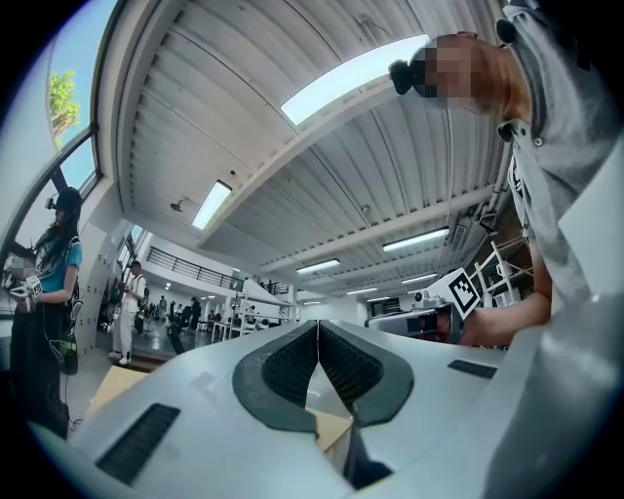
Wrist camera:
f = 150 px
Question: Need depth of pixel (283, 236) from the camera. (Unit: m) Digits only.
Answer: 2.95

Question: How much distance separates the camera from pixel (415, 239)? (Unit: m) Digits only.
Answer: 2.30

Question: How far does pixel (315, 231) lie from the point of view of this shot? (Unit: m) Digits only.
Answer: 2.79

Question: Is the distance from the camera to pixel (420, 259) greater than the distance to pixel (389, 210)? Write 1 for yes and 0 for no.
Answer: 1

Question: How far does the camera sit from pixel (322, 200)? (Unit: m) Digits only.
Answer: 2.10

